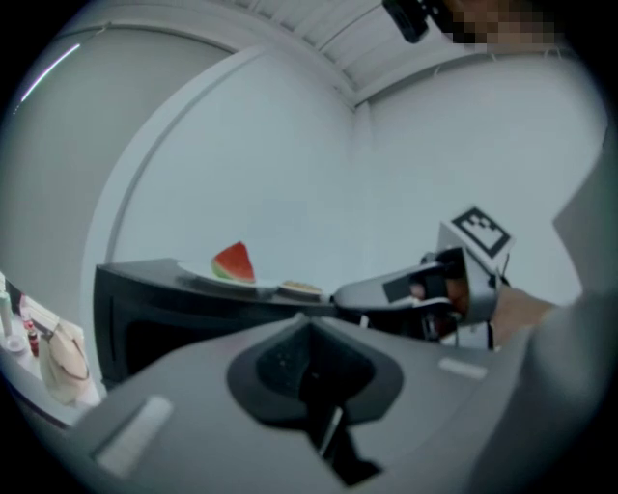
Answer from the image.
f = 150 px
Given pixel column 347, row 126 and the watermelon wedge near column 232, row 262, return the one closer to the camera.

It's the watermelon wedge near column 232, row 262.

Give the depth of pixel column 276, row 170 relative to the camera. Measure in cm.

56.6 cm.

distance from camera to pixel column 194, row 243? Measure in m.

I'd say 0.380 m.

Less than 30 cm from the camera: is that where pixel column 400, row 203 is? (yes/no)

no

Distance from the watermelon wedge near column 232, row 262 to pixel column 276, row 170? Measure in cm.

That's roughly 50.4 cm.

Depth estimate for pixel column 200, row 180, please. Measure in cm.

Pixel column 200, row 180 sits about 39.0 cm away.

